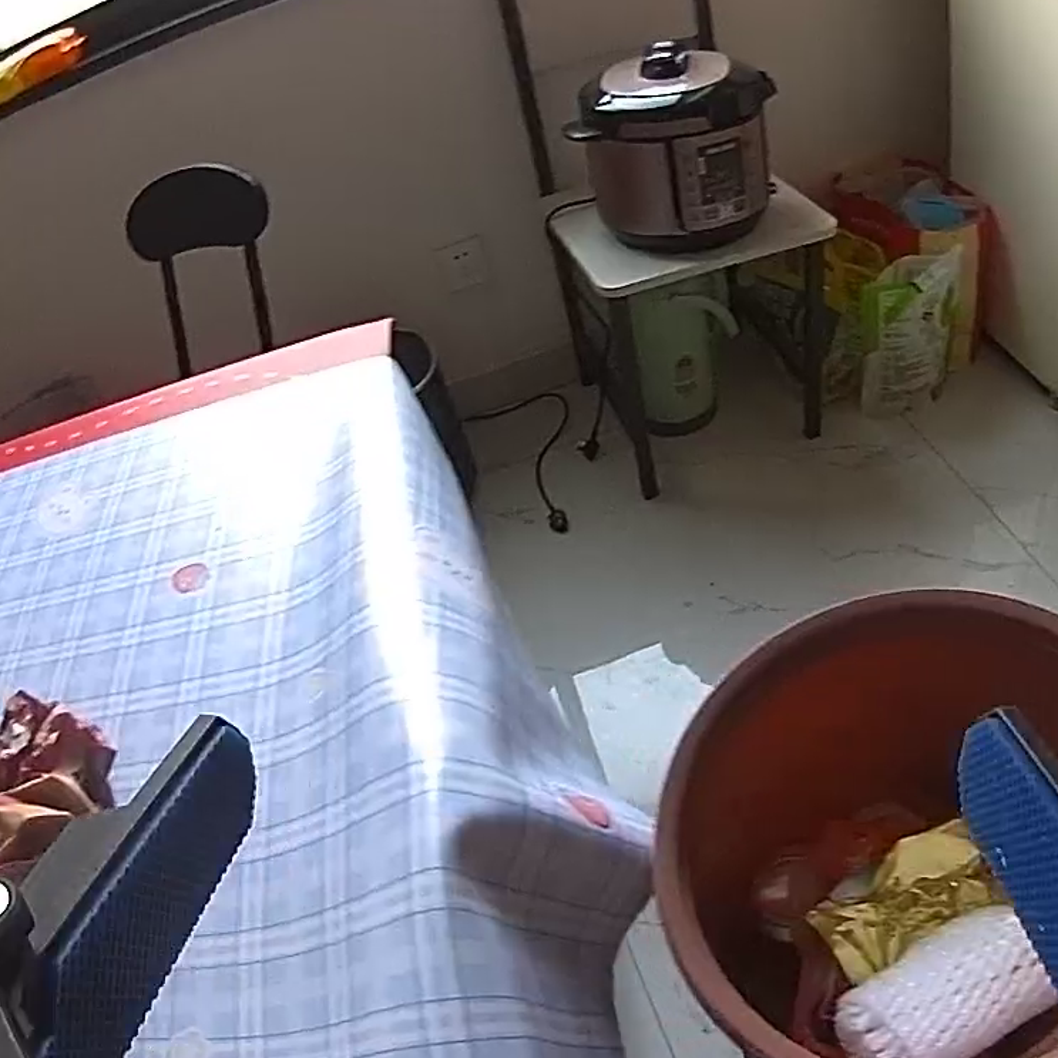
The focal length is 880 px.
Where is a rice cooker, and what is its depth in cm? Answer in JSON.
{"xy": [671, 134], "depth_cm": 111.6}
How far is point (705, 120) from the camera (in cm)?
110.9
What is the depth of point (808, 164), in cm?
163.5
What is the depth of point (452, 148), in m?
1.419
